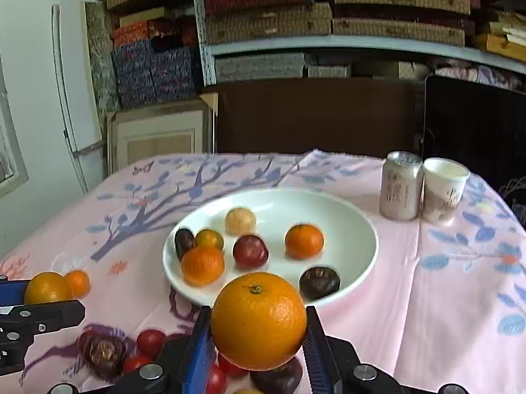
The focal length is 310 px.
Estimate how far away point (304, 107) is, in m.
1.133
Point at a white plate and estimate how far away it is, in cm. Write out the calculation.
Pixel: (349, 232)
Edges: (164, 245), (377, 248)
Apparent size = sqrt((377 - 164)**2 + (248 - 245)**2) = 213 px
Actual size ~ 25.6 cm
Depth = focal length * actual size / apparent size = 310 * 25.6 / 213 = 37.3 cm
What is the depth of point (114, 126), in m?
1.410
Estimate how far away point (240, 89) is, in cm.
118.8
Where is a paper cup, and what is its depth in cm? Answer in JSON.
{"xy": [445, 176], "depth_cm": 35.4}
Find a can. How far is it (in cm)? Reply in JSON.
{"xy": [401, 178], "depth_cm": 39.2}
